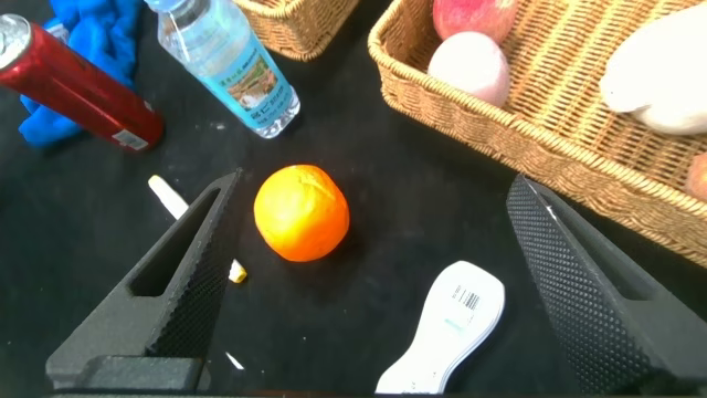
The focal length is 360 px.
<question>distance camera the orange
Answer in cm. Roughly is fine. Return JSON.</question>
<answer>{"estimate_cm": 26}</answer>
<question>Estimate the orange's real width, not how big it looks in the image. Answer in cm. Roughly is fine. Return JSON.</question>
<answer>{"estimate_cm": 7}</answer>
